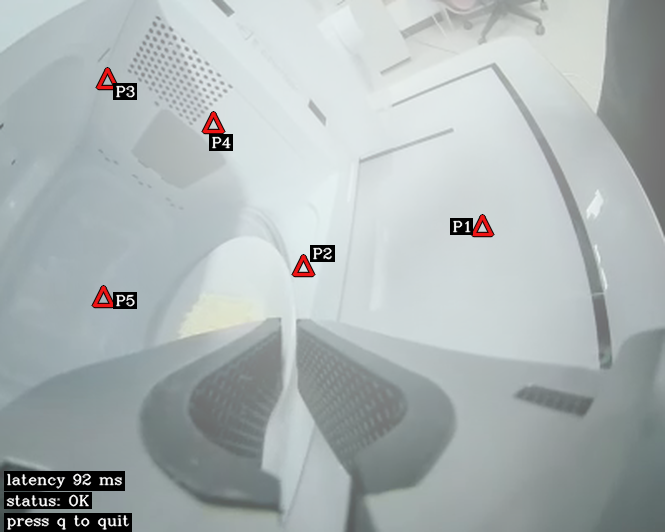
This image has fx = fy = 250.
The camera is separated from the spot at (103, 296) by 22.9 cm.
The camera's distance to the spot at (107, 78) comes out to 10.3 cm.
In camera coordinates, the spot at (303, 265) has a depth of 15.7 cm.
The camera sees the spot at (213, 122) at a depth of 14.2 cm.
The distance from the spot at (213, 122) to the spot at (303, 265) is 11.9 cm.
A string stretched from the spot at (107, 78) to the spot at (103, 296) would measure 24.3 cm.
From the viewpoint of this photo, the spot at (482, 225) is 14.9 cm away.
